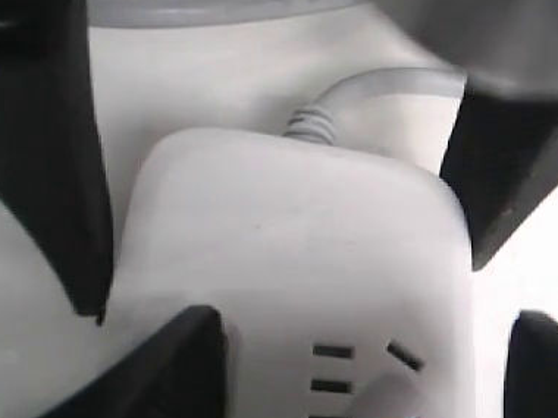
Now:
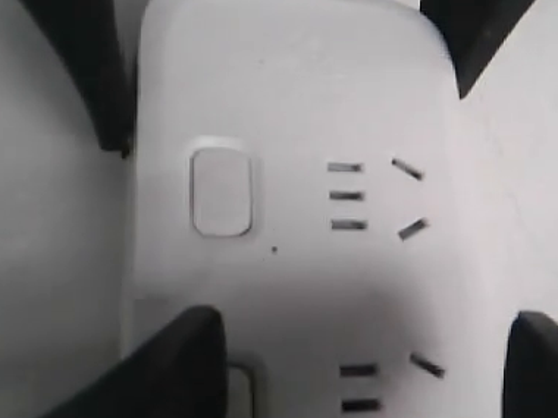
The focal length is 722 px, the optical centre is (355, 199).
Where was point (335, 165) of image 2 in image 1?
[324, 347]
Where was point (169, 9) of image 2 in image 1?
[166, 166]
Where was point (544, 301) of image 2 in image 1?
out of view
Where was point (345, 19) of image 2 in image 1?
[355, 182]
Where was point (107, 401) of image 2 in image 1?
on the gripper
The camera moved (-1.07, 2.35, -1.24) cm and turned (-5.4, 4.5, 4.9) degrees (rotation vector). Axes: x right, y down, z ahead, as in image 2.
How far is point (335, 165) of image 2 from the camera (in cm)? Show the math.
In image 1: (324, 347)
Lens distortion: small
Without the rotation = (324, 347) rotated by (5.4, -4.5, -4.9) degrees = (278, 282)
Parallax in y = 282 − 165 = 117 px
Pixels from centre = 282 − 199 = 83 px
Depth = (focal length × move down − pixels from centre × move ahead) / parallax = (722 × 2.35 − 83 × (-1.24)) / 117 = (1696.7 − (-102.92)) / 117 = 1799.62 / 117 = 15.4 cm
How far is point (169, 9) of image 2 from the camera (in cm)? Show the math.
In image 1: (166, 166)
Lens distortion: small
Without the rotation = (166, 166) rotated by (5.4, -4.5, -4.9) degrees = (97, 115)
Parallax in y = 115 − 9 = 106 px
Pixels from centre = 115 − 199 = -84 px
Depth = (focal length × move down − pixels from centre × move ahead) / parallax = (722 × 2.35 − (-84) × (-1.24)) / 106 = (1696.7 − 104.16) / 106 = 1592.54 / 106 = 15.0 cm
